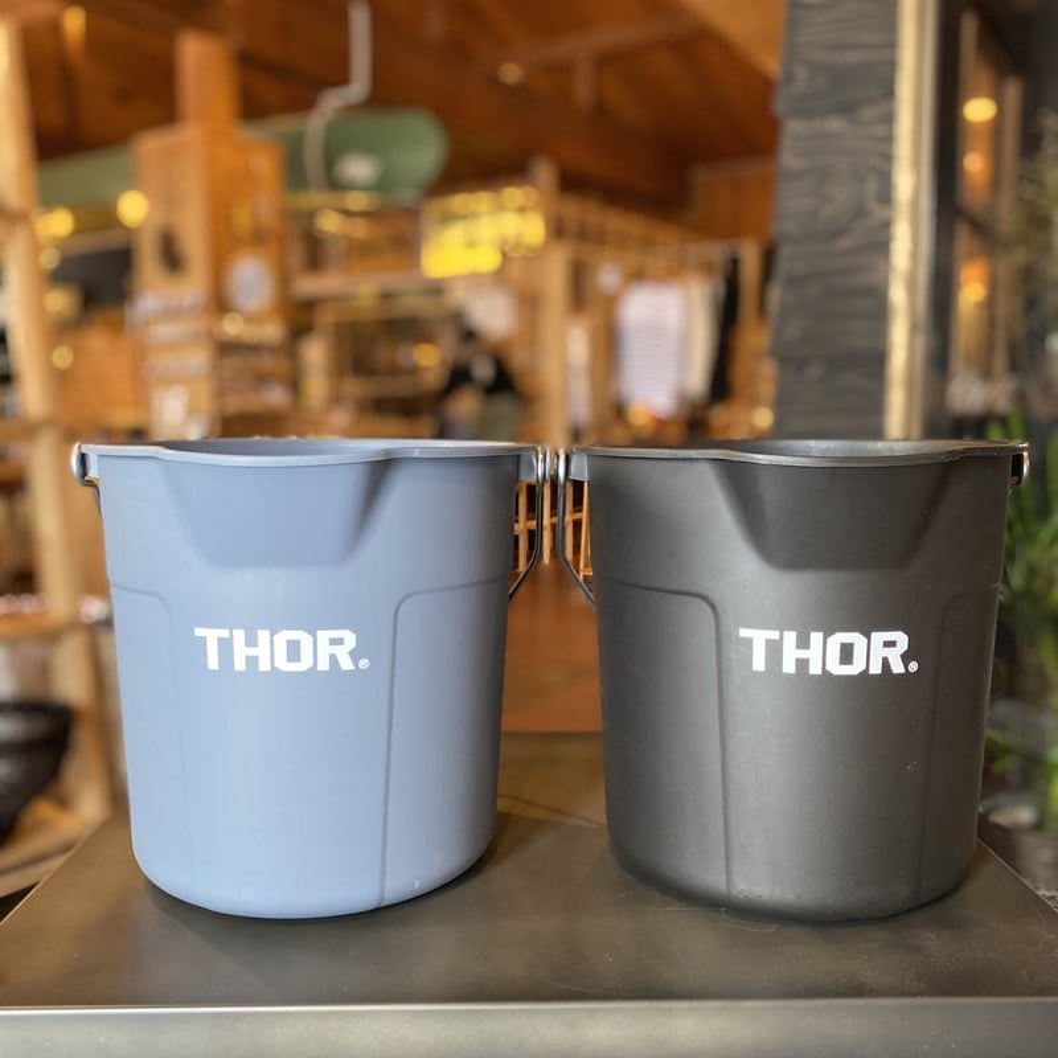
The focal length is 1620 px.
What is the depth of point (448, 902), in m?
1.02
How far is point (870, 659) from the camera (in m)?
0.94
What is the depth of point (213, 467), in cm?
92.4
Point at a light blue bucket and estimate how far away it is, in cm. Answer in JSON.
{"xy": [308, 659], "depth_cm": 94.5}
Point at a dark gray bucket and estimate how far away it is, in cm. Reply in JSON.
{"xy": [796, 664], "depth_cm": 94.3}
